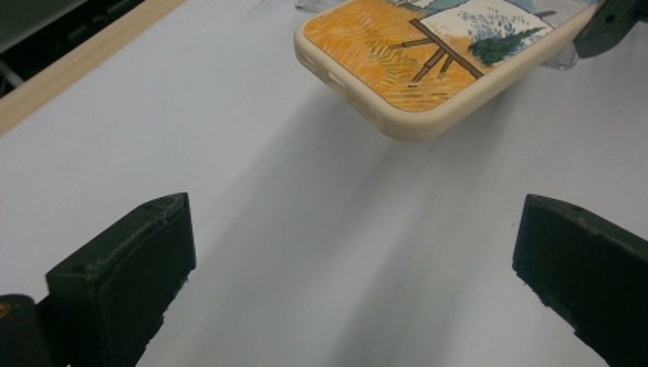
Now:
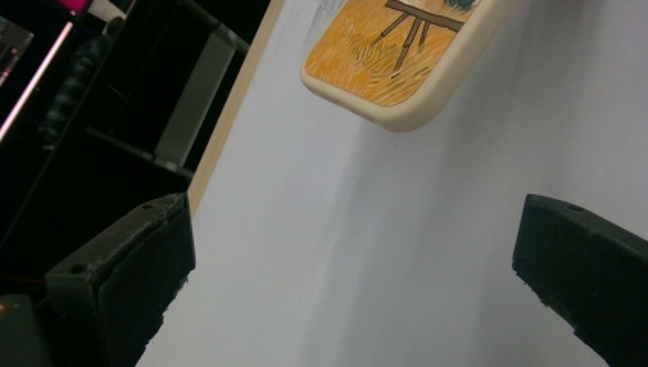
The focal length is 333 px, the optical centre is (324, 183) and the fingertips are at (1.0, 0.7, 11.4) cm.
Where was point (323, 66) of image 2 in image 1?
[328, 39]
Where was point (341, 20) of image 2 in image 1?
[357, 9]
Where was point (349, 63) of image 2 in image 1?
[361, 51]
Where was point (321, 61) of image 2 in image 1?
[327, 34]
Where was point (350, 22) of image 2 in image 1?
[368, 16]
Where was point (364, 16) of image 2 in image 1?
[385, 18]
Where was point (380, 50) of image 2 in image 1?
[399, 57]
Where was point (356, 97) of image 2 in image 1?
[365, 86]
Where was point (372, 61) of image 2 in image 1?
[388, 62]
